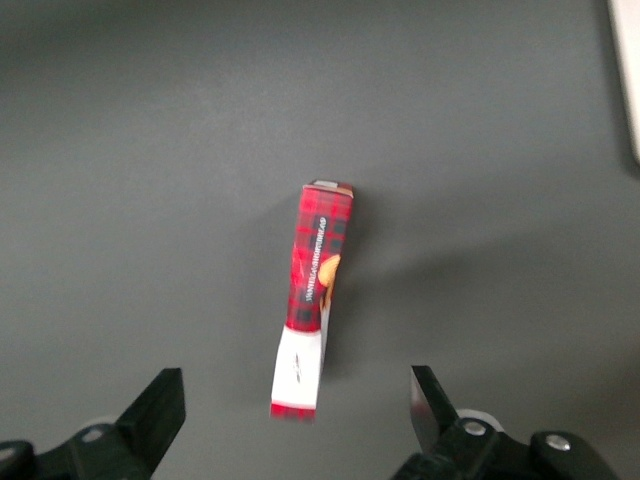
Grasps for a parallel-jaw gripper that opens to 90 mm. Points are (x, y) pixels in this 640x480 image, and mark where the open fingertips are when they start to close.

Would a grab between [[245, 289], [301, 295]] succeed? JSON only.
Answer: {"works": false, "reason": "finger_hits_object"}

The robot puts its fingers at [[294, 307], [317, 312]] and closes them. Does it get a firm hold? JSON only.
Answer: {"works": false, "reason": "too_narrow"}

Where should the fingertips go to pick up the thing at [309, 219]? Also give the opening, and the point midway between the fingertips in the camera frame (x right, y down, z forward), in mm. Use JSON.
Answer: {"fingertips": [[278, 297], [334, 306]], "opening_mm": 51, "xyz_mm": [-15, 51, 349]}

